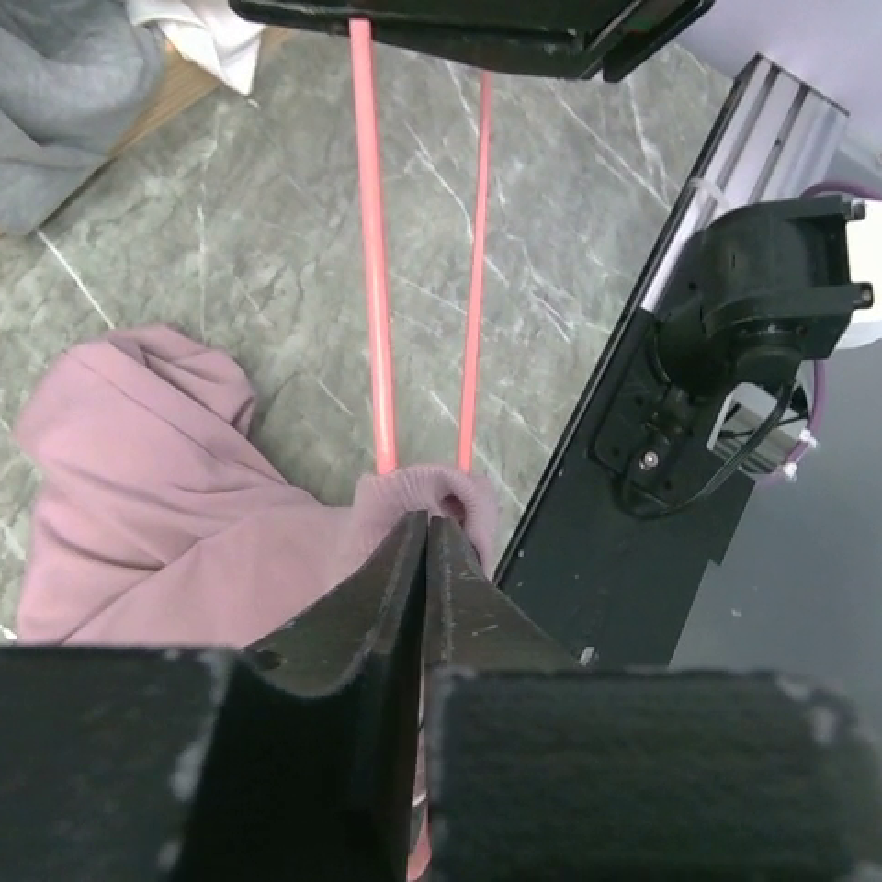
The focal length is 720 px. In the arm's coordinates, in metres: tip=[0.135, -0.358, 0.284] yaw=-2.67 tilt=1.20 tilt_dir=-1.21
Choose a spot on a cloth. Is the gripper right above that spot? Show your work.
Cloth: pixel (173, 541)
Where the gripper would land: (319, 616)
Error right in the picture ≈ -0.076 m
Error up in the picture ≈ 0.031 m
Picture right, in the arm's axes = (cos(yaw), sin(yaw)) = (cos(-2.67), sin(-2.67)) = (-0.891, -0.454)
Picture up, in the arm's axes = (-sin(yaw), cos(yaw)) = (0.454, -0.891)
Move = error right · picture right + error up · picture up = -0.076 · (-0.891, -0.454) + 0.031 · (0.454, -0.891) = (0.082, 0.007) m
Goal = tip + move = (0.135, -0.358) + (0.082, 0.007) = (0.217, -0.351) m
Distance to move = √(0.082² + 0.007²) = 0.082 m
Lined up (within 0.02 m)? 0.082 ≥ 0.02, so no
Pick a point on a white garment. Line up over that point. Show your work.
White garment: pixel (210, 35)
Where the gripper would land: (319, 616)
Error right in the picture ≈ -0.090 m
Error up in the picture ≈ 0.308 m
Picture right, in the arm's axes = (cos(yaw), sin(yaw)) = (cos(-2.67), sin(-2.67)) = (-0.891, -0.454)
Picture up, in the arm's axes = (-sin(yaw), cos(yaw)) = (0.454, -0.891)
Move = error right · picture right + error up · picture up = -0.090 · (-0.891, -0.454) + 0.308 · (0.454, -0.891) = (0.220, -0.234) m
Goal = tip + move = (0.135, -0.358) + (0.220, -0.234) = (0.355, -0.592) m
Distance to move = √(0.220² + (-0.234)²) = 0.321 m
Lined up already (within 0.02 m)? 0.321 ≥ 0.02, so no
